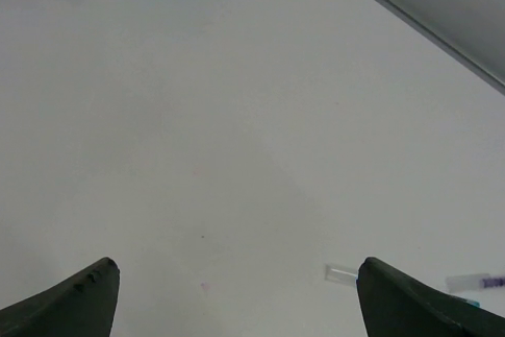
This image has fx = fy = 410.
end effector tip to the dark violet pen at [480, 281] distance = 325 millimetres
